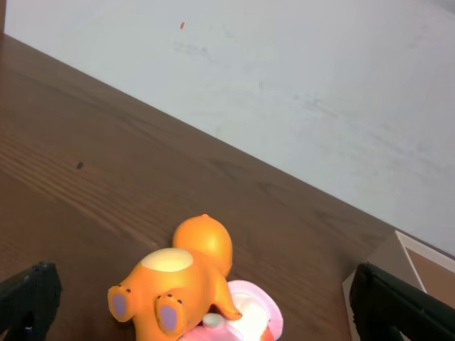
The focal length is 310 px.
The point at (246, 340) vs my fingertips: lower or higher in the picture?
In the picture, the point at (246, 340) appears lower than the fingertips.
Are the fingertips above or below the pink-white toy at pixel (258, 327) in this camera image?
The fingertips appear above the pink-white toy at pixel (258, 327) in the camera image.
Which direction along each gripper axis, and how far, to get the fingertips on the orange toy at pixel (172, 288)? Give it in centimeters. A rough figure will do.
The hand-frame displacement from the fingertips to the orange toy at pixel (172, 288) is 2 cm to the left, 9 cm down and 8 cm forward.
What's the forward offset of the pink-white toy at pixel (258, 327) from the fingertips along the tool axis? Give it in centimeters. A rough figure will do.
Still 9 cm.
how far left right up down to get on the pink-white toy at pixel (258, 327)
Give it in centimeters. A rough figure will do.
Adjust 5 cm to the right and 14 cm down.
